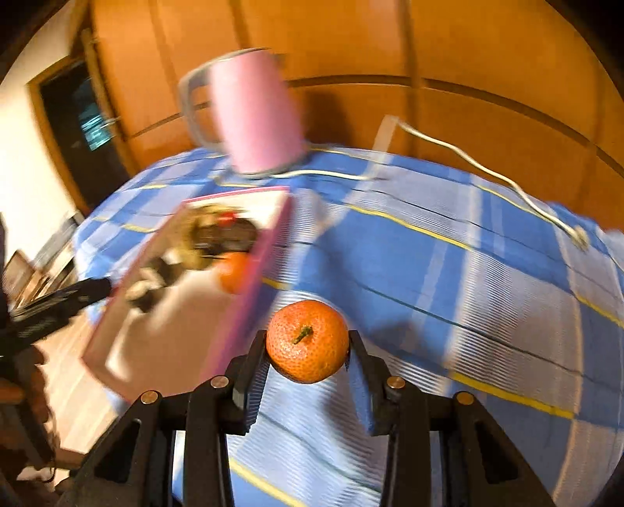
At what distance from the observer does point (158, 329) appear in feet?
0.689

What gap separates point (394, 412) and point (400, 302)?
5.81 inches

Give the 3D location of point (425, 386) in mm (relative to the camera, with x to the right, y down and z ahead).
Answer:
(87, 84, 147)

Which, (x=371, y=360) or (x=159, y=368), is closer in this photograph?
(x=371, y=360)

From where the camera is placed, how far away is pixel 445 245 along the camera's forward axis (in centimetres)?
23.5

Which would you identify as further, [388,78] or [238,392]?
[388,78]

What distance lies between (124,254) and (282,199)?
30.1cm

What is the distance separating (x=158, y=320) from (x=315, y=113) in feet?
1.608

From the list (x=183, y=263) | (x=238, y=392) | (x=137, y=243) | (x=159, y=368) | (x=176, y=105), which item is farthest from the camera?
(x=176, y=105)

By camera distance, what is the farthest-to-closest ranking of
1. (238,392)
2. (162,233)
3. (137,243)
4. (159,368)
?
(137,243) > (162,233) > (159,368) > (238,392)

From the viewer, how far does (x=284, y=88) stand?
312 mm

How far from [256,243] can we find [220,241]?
0.167ft

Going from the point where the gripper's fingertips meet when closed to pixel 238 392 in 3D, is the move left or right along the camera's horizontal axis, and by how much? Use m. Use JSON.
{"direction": "left", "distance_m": 0.024}

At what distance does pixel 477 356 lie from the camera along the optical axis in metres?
0.152

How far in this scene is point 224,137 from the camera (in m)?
0.358

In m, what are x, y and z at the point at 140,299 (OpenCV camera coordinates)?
(-0.185, 0.030, 0.218)

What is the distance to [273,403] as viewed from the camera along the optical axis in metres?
0.153

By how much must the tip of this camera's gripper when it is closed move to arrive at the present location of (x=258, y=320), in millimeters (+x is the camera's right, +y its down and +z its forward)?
(-43, 6, 75)

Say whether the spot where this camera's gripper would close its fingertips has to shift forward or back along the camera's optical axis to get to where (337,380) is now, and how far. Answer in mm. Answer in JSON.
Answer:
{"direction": "forward", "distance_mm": 25}

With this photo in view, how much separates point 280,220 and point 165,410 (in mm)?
239

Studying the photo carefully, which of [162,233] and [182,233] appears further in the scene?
[162,233]

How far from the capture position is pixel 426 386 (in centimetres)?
14.7

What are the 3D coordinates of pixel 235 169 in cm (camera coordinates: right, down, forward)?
(-13.4, -19.4, 40.8)

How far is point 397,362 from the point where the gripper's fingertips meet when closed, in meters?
0.083

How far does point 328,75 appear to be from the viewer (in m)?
0.358

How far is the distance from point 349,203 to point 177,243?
22.6 cm

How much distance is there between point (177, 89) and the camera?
55.2 centimetres
